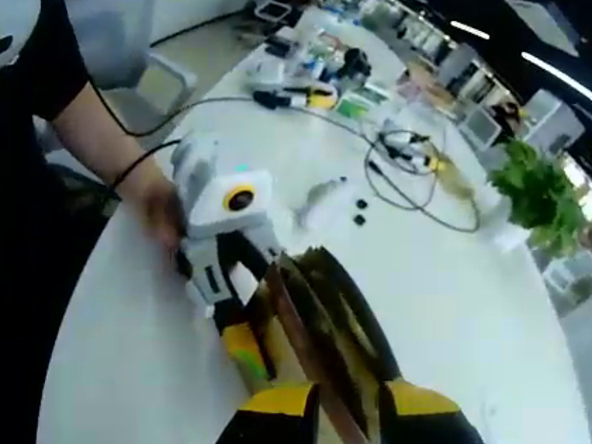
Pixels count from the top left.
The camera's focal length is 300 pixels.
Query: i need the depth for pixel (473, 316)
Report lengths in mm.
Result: The depth is 481 mm.
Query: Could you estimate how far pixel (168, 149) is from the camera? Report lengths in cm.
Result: Its depth is about 42.2 cm.
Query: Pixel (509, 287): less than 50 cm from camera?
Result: No.
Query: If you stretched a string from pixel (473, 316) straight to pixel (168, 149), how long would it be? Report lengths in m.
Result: Approximately 0.614 m.
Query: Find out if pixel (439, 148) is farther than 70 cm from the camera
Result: Yes.
